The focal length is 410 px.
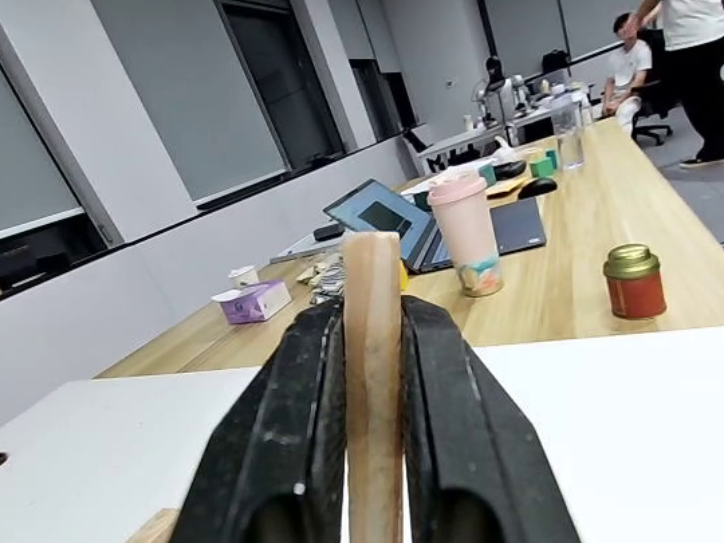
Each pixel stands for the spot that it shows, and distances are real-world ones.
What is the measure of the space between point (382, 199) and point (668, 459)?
843 mm

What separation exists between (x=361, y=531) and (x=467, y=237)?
517 mm

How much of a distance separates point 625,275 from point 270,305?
678mm

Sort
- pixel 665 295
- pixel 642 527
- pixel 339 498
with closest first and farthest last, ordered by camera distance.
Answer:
pixel 339 498, pixel 642 527, pixel 665 295

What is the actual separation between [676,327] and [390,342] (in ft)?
1.445

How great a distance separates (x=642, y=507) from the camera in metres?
0.248

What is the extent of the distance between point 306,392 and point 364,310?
27 millimetres

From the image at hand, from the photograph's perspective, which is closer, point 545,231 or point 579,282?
point 579,282

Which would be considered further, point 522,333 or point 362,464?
point 522,333

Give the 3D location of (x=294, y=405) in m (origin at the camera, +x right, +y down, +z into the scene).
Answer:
(-0.010, 0.020, 0.060)

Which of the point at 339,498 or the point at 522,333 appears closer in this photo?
the point at 339,498

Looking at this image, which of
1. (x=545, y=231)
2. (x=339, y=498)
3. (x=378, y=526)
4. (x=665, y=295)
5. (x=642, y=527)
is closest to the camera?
(x=339, y=498)

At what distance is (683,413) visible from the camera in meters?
0.299

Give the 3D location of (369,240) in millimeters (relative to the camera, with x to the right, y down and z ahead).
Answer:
(2, -7, 88)

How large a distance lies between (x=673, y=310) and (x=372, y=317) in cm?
47.8

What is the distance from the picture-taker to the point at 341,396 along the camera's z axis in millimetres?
78

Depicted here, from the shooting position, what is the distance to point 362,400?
3.37 inches

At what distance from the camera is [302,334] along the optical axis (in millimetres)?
78

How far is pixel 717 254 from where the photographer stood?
0.496 meters

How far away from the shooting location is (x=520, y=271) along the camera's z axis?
0.650 metres

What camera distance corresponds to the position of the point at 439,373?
0.066 metres

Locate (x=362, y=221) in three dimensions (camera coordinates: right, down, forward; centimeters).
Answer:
(0.2, -10.9, 89.9)

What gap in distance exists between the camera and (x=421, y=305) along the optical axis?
0.297 feet
